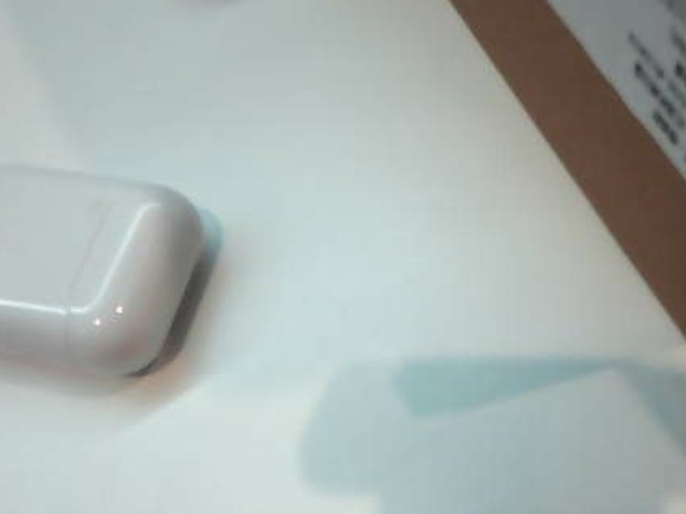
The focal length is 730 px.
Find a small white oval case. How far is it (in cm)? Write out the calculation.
Location: (60, 271)
Edge pixels: (38, 364), (81, 174)
Apparent span = sqrt((81 - 38)**2 + (364 - 174)**2) = 195 px
Actual span ~ 4.1 cm
Distance from the camera = focal length * actual span / apparent span = 730 * 4.1 / 195 = 15.3 cm
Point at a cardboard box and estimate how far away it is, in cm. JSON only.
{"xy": [670, 94], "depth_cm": 11.7}
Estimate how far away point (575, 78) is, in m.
0.146
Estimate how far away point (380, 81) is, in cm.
18.5
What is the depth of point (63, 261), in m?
0.146
